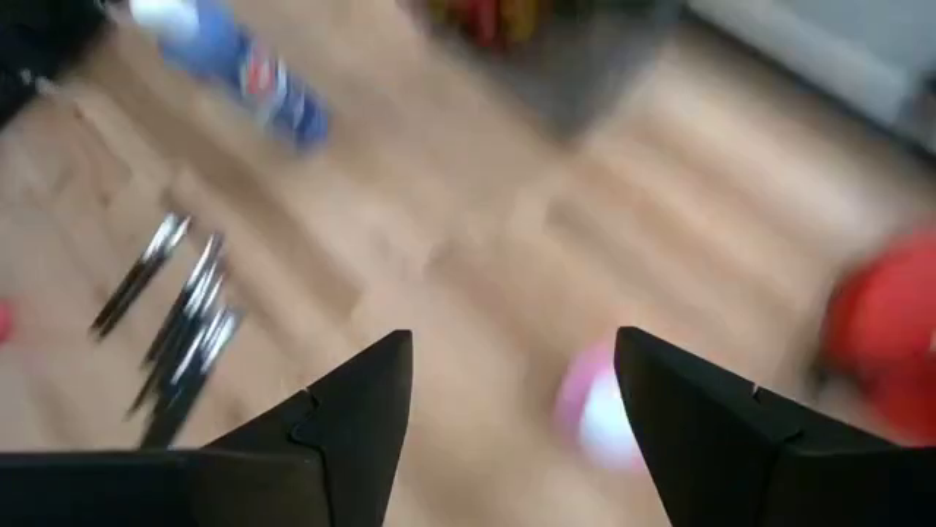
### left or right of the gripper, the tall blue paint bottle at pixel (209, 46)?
left

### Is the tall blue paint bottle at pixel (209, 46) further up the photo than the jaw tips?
yes

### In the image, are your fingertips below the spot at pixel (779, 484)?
no

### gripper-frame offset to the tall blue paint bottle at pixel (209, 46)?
left by 18.0 cm, up by 8.1 cm, forward by 22.9 cm

